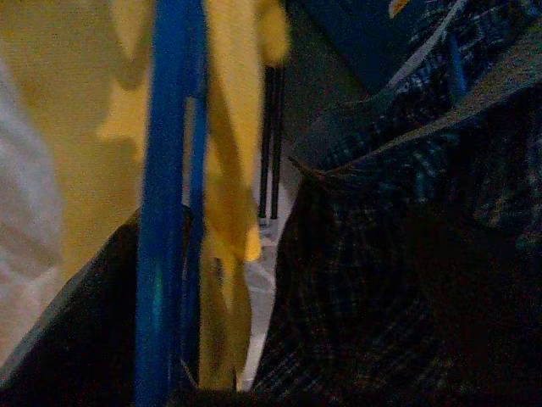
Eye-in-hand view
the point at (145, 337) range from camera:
60 millimetres.
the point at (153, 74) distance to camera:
64 millimetres.
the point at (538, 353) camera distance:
58 millimetres.
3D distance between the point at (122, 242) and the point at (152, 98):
30 millimetres.
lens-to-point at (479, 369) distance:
65 millimetres.
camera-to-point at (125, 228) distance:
76 millimetres.
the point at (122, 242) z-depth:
72 millimetres.
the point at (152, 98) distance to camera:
64 millimetres.
